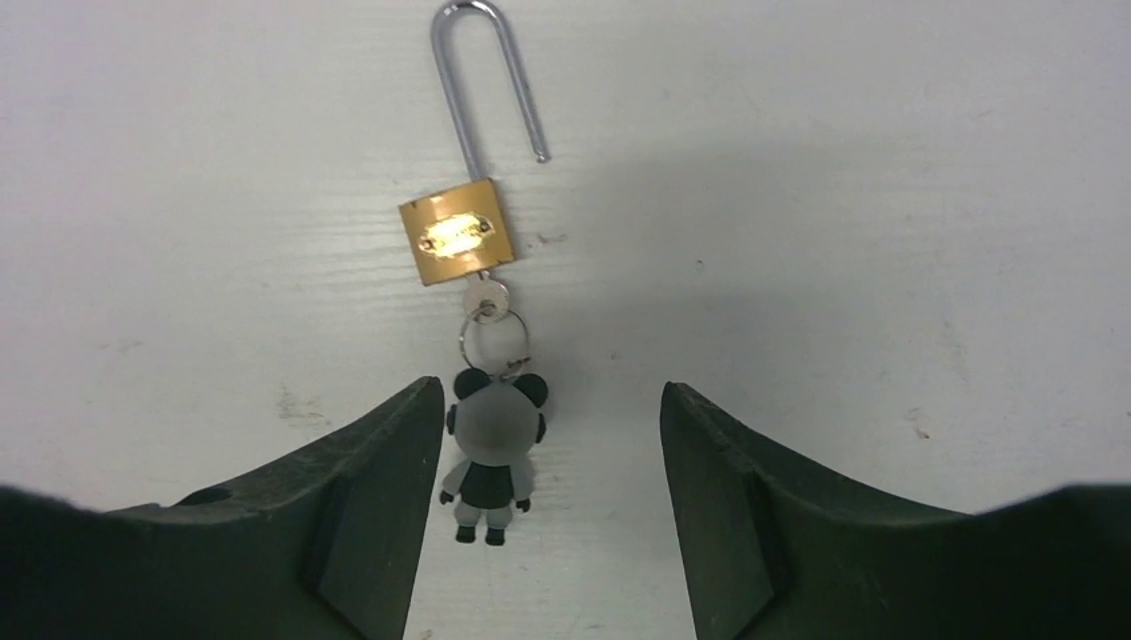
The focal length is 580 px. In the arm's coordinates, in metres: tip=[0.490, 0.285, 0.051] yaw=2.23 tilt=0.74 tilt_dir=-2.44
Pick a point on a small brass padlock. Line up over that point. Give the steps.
Small brass padlock: pixel (454, 220)
Where the gripper would land: (556, 360)
Gap right in the picture: about -0.031 m
Gap up in the picture: about 0.044 m
Picture right, in the arm's axes = (cos(yaw), sin(yaw)) = (cos(2.23), sin(2.23)) = (-0.612, 0.790)
Picture up, in the arm's axes = (-sin(yaw), cos(yaw)) = (-0.790, -0.612)
Move = gap right * picture right + gap up * picture up = -0.031 * (-0.612, 0.790) + 0.044 * (-0.790, -0.612) = (-0.016, -0.051) m
New position = tip + move = (0.490, 0.285) + (-0.016, -0.051) = (0.474, 0.234) m
Distance to move = sqrt((-0.016)^2 + (-0.051)^2) = 0.053 m
Lined up to begin with (within 0.02 m)? 0.053 >= 0.02, so no
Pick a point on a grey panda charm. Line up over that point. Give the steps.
Grey panda charm: pixel (496, 420)
Where the gripper would land: (556, 360)
Gap right in the picture: about -0.017 m
Gap up in the picture: about -0.016 m
Picture right, in the arm's axes = (cos(yaw), sin(yaw)) = (cos(2.23), sin(2.23)) = (-0.612, 0.790)
Picture up, in the arm's axes = (-sin(yaw), cos(yaw)) = (-0.790, -0.612)
Move = gap right * picture right + gap up * picture up = -0.017 * (-0.612, 0.790) + (-0.016) * (-0.790, -0.612) = (0.023, -0.004) m
New position = tip + move = (0.490, 0.285) + (0.023, -0.004) = (0.513, 0.281) m
Distance to move = sqrt(0.023^2 + (-0.004)^2) = 0.023 m
Lined up to begin with (within 0.02 m)? 0.023 >= 0.02, so no
